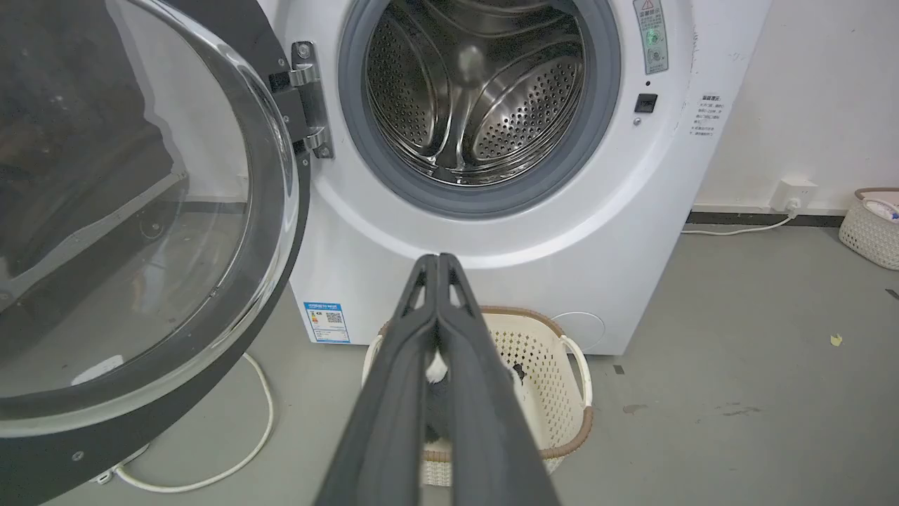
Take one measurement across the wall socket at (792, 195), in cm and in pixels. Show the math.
Actual size ≈ 10.4 cm
Endpoints: (776, 188), (808, 203)
Apparent size = √((808 - 776)² + (203 - 188)²) = 35 px
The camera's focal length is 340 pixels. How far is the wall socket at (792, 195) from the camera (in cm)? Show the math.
Distance = focal length · actual size / apparent size = 340 · 10.4 / 35 = 101.0 cm
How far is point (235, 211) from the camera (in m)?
0.352
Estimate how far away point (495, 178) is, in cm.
49.0
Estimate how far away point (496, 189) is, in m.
0.499
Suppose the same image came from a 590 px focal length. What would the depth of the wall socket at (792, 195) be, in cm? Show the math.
Distance = focal length · actual size / apparent size = 590 · 10.4 / 35 = 175.3 cm
